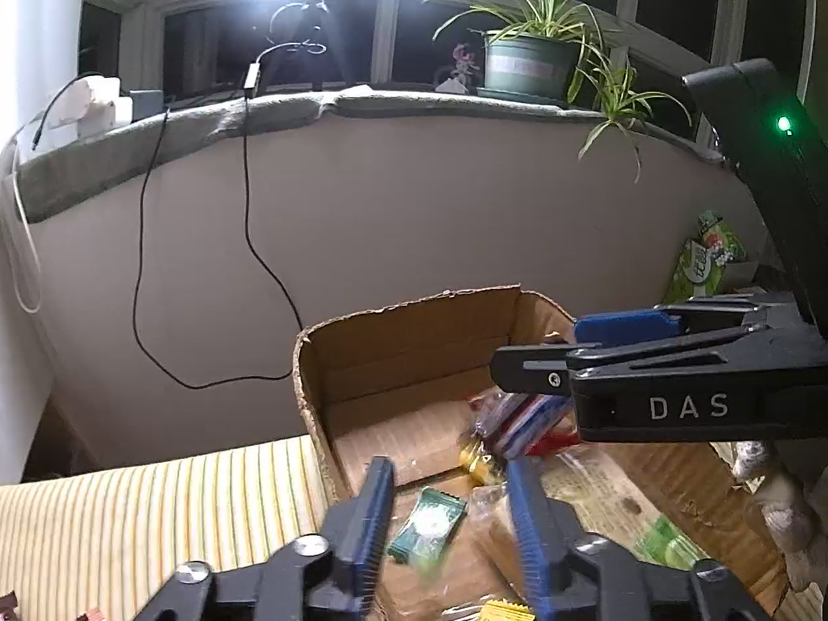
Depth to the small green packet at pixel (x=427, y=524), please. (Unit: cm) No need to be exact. about 20cm
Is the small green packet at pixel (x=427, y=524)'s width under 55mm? yep
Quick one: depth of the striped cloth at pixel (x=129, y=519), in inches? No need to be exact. about 7in
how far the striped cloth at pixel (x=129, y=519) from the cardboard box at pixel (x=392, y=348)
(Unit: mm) about 208mm
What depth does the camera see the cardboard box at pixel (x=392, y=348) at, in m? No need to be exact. about 0.27m
